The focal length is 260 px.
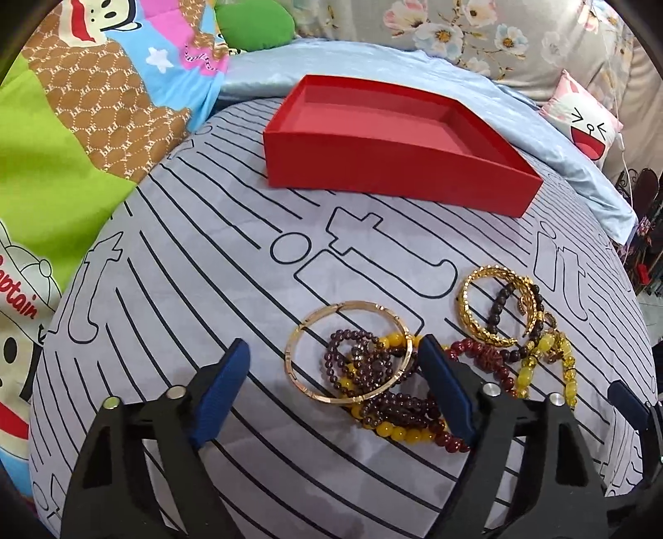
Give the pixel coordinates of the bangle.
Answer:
[352, 353]

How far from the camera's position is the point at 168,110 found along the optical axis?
0.836 ft

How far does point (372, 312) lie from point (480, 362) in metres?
0.070

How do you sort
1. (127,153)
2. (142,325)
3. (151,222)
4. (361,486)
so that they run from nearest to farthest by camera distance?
(361,486) < (142,325) < (151,222) < (127,153)

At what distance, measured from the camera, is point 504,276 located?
152mm

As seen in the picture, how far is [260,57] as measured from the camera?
18.50 inches

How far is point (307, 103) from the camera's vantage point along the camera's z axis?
32.3 centimetres

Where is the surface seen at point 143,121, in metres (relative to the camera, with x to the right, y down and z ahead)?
(-0.260, -0.204, 0.235)

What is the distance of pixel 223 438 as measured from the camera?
0.091 meters

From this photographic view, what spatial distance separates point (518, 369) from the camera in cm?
11.8

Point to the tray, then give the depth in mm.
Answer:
[397, 182], 182 mm

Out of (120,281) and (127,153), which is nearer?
(120,281)

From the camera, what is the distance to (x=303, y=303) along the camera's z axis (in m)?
0.136

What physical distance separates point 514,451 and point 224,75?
584mm

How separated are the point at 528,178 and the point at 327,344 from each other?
211 mm

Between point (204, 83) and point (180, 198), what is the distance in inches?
11.46

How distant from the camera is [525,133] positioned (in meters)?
0.336

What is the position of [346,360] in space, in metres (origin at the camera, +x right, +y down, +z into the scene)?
(0.007, 0.044, 0.117)
